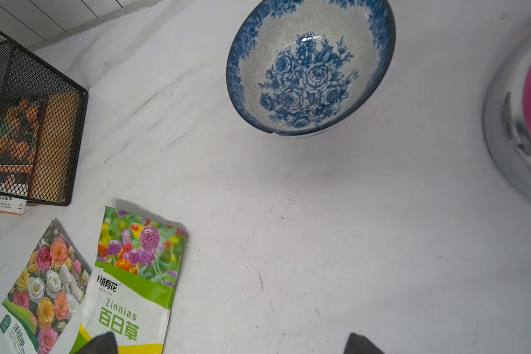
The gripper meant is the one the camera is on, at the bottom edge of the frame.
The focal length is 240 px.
Projected onto the approach axis, the distance from the fingertips to the blue-and-white bowl at 309,65 comes to 19.2cm.
For a straight-on approach to the blue-and-white bowl at 309,65, shift the end effector 6.8cm to the right and 10.0cm up.
